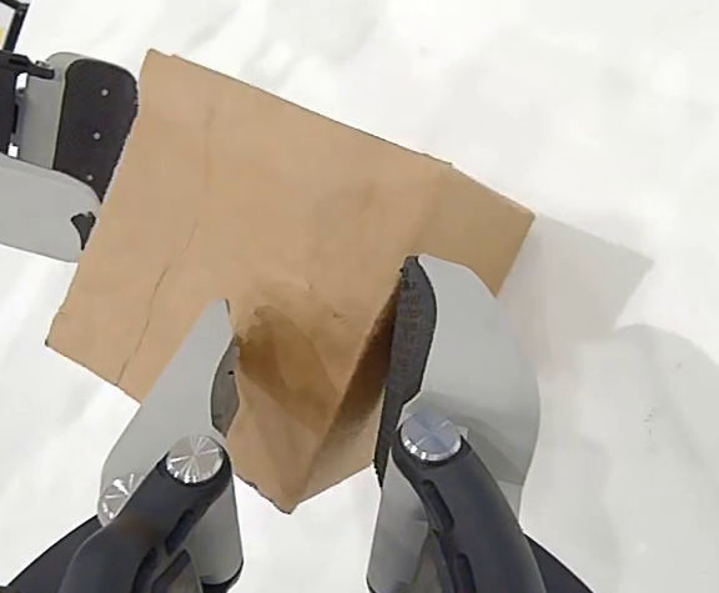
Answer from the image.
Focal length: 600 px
How far back from the lens is the spot at (402,55), in cm? Round it.
about 23 centimeters
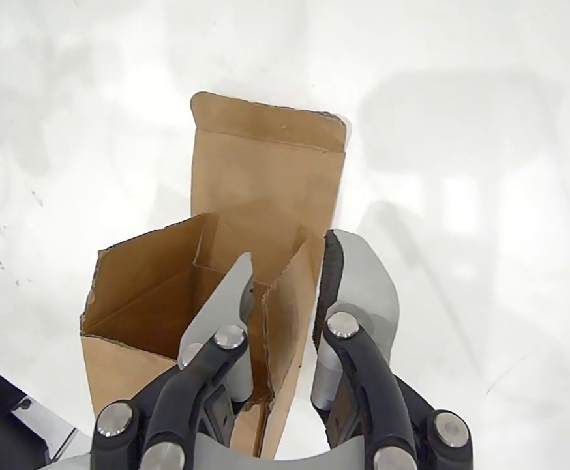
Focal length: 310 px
How far back from the lens is the spot at (61,87), in cm? Round it.
about 19 centimeters
